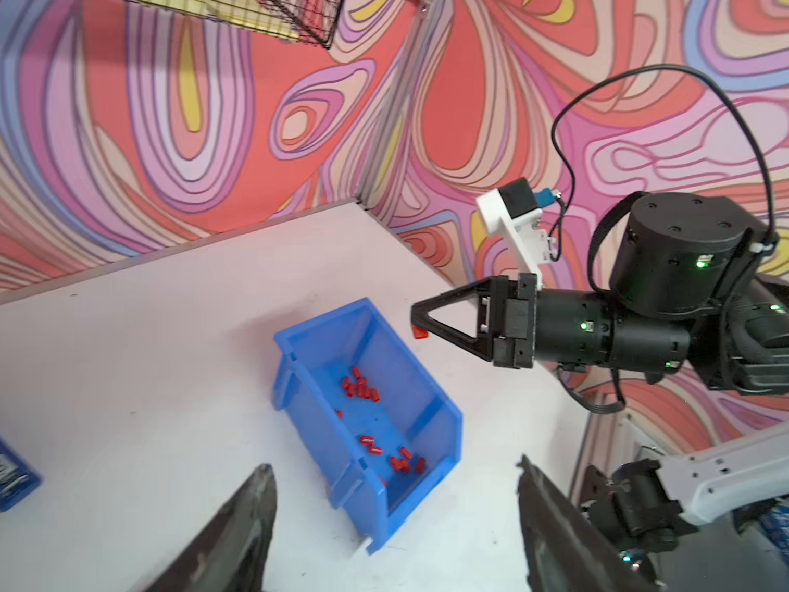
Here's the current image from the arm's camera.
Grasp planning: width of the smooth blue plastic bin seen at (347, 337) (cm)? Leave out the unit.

17.3

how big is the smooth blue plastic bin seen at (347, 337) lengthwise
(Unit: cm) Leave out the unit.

24.8

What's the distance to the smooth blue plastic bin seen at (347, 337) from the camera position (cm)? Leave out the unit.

53.8

